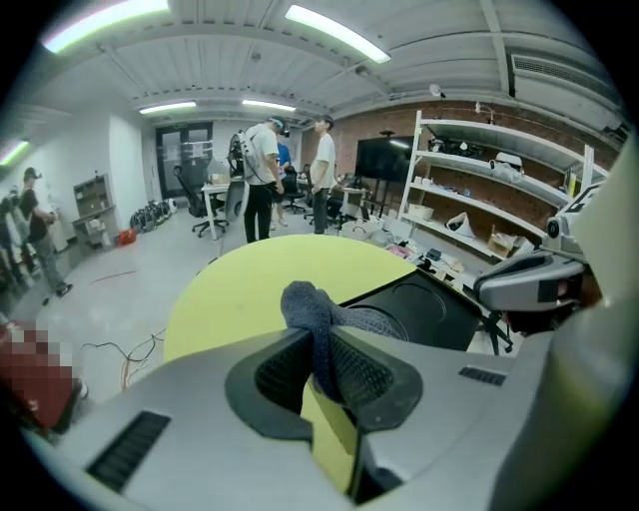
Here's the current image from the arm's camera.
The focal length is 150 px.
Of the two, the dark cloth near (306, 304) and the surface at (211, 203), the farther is the surface at (211, 203).
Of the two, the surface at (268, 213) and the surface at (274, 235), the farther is the surface at (274, 235).
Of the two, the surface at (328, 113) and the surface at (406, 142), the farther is the surface at (328, 113).
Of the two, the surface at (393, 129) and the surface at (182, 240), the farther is the surface at (393, 129).
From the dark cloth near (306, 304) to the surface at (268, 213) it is 5.9 feet.
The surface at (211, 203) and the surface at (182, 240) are 2.7 feet apart.
